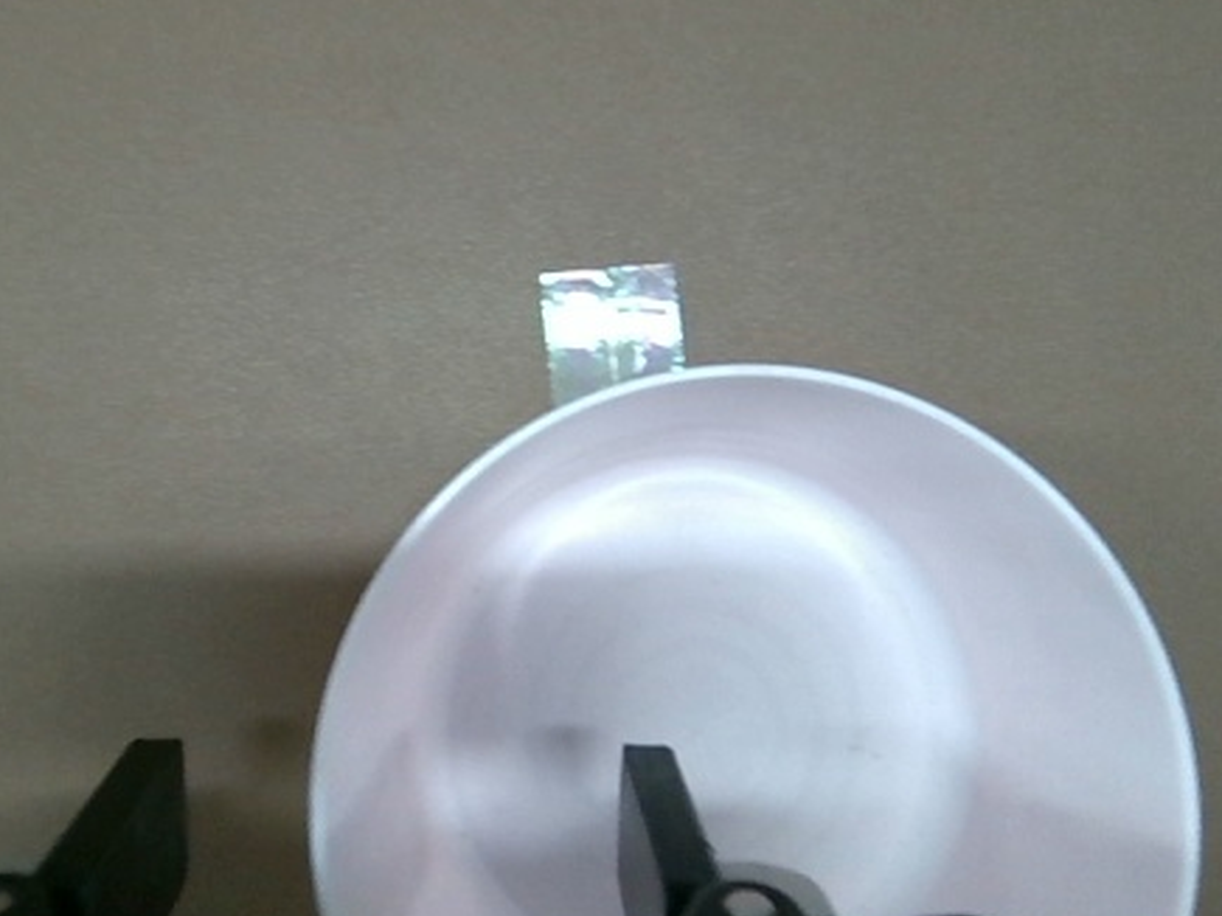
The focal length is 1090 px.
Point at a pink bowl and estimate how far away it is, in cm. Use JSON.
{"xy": [768, 650], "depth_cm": 18.6}
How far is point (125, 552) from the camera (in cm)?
19.1
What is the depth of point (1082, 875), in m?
0.155
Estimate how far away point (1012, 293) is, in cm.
19.4
